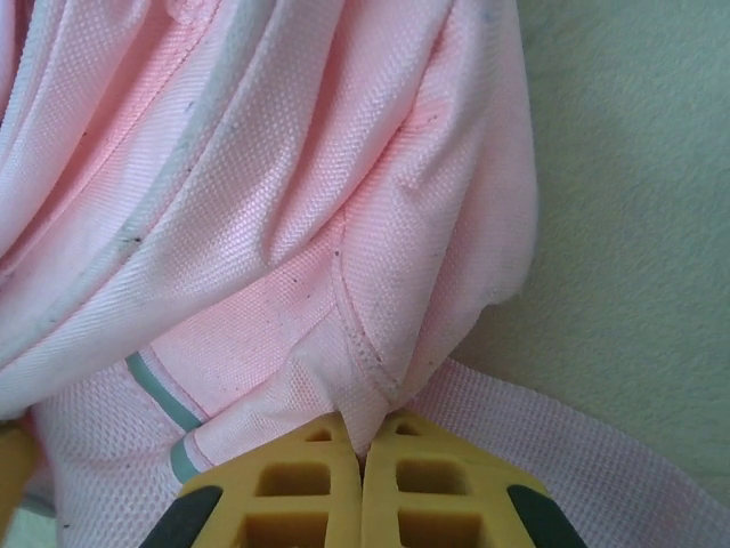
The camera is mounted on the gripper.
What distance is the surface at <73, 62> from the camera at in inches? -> 3.1
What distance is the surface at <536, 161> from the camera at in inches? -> 4.2
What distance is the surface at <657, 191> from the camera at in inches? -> 3.6
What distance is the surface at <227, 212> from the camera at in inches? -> 3.0
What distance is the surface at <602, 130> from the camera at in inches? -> 3.9
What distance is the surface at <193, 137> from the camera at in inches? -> 2.7
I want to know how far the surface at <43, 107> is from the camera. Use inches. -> 3.2
